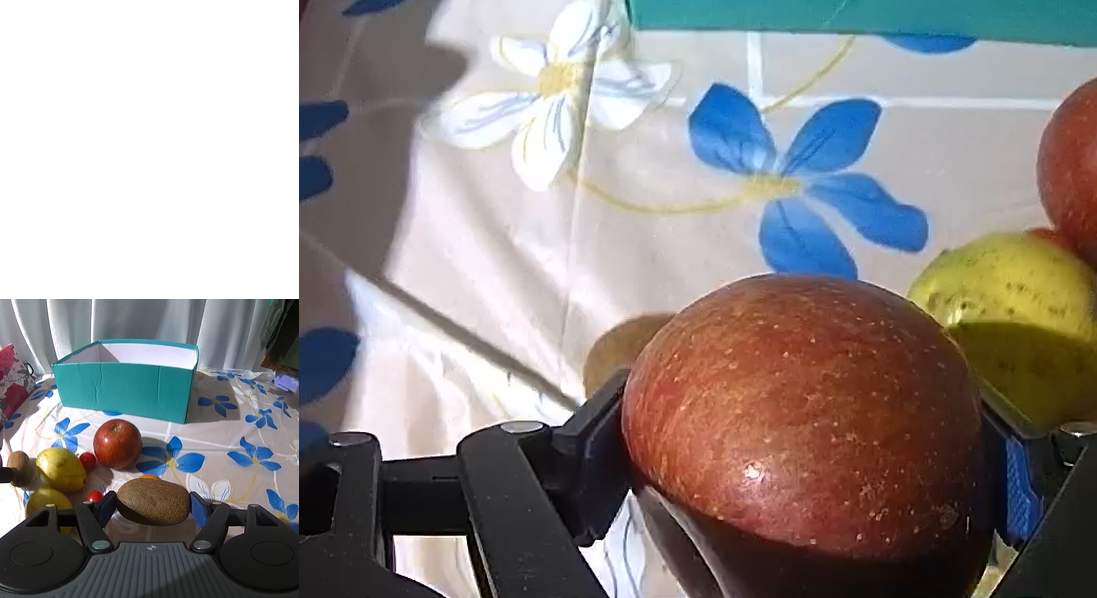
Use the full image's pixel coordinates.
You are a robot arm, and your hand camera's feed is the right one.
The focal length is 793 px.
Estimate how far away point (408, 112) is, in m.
0.307
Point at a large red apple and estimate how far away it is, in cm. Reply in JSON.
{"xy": [802, 433], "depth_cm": 9.7}
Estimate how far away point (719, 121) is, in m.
0.312
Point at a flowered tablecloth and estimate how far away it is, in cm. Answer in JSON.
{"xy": [480, 180], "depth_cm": 28.6}
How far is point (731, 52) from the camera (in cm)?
33.9
